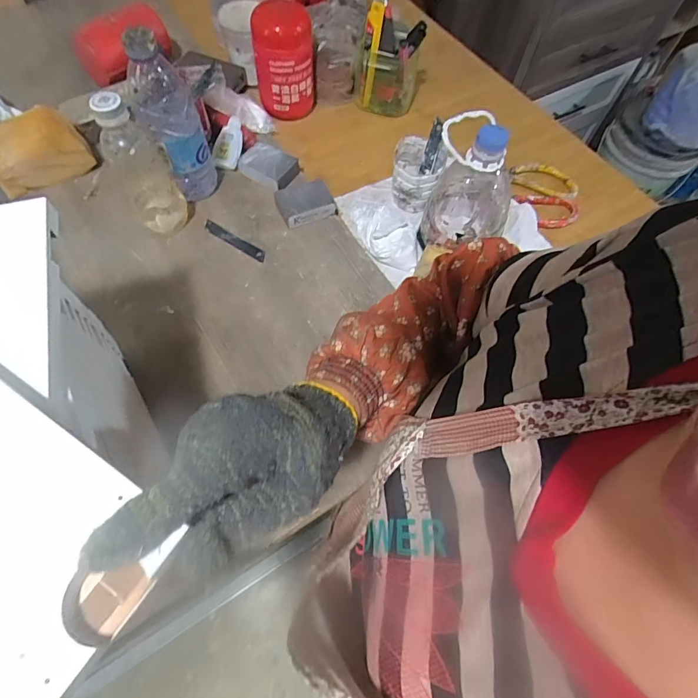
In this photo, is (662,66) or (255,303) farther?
(662,66)

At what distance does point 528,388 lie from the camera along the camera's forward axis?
0.743ft

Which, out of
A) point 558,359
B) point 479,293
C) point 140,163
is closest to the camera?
point 558,359

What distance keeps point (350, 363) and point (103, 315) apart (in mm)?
367

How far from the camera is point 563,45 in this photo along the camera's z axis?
1302mm

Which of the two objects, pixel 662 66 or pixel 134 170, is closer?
pixel 134 170

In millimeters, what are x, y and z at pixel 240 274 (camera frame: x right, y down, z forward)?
(-136, -93, 537)

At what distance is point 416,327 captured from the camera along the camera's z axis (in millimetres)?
327

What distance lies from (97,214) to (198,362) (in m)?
0.269

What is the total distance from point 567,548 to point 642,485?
41 mm

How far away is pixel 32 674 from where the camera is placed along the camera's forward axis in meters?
0.169

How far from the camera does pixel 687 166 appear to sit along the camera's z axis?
1582 mm

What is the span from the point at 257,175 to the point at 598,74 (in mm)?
1617

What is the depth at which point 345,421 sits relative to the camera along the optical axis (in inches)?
10.57

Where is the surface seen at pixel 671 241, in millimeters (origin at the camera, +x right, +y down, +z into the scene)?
(158, -53, 210)

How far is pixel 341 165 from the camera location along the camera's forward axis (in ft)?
2.148

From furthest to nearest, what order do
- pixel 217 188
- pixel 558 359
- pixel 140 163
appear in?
1. pixel 217 188
2. pixel 140 163
3. pixel 558 359

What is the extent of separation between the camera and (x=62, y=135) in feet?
1.792

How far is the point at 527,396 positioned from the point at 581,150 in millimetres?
676

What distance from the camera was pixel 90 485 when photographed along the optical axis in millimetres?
204

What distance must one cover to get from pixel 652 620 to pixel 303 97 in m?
0.725

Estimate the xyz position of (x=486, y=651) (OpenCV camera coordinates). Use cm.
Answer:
(6.5, 14.3, 20.2)

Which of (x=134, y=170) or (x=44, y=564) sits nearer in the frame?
(x=44, y=564)
